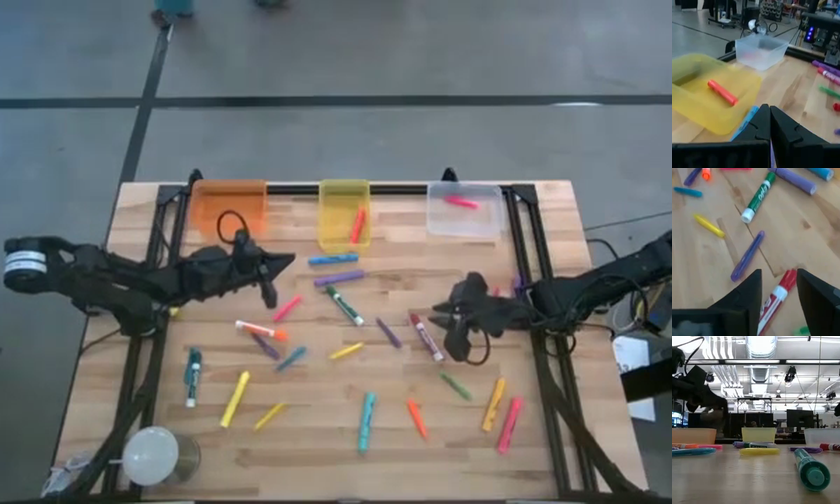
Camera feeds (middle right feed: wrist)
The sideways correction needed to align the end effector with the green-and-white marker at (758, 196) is 28 millimeters left.
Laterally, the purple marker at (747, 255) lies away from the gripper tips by 41 millimeters left.
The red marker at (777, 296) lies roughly 81 millimeters from the fingertips.
